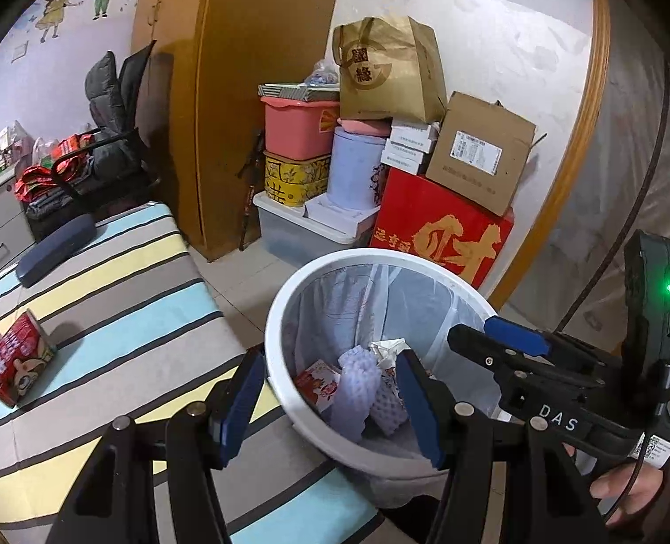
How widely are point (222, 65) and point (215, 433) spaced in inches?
33.54

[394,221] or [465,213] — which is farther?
[394,221]

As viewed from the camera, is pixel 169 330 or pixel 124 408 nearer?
pixel 124 408

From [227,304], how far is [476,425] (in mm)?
886

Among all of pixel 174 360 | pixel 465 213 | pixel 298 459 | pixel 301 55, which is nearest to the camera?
pixel 298 459

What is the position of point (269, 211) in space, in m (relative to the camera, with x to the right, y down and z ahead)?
(-0.225, -0.211, 0.907)

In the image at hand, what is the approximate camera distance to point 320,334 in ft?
1.012

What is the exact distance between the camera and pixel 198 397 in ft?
0.517

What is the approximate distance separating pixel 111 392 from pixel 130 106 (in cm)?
78.7

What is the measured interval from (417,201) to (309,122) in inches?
15.35

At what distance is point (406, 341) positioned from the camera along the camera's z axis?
0.356 m

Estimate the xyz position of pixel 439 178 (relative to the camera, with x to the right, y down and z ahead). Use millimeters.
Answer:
(275, -248, 648)

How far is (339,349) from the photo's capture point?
0.334 m

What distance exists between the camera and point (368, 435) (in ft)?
0.815

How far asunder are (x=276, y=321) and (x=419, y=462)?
0.149m

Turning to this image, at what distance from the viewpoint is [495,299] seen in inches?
33.94

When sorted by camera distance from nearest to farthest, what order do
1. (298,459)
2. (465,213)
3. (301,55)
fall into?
1. (298,459)
2. (465,213)
3. (301,55)

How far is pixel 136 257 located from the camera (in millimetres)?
249

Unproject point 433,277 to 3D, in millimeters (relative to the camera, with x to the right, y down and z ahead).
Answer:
(113, 6, 300)

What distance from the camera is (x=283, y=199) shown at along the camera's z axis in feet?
2.951

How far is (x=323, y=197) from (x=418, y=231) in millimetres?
332

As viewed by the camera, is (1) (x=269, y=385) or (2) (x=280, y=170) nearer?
(1) (x=269, y=385)

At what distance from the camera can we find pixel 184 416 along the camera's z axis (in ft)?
0.212
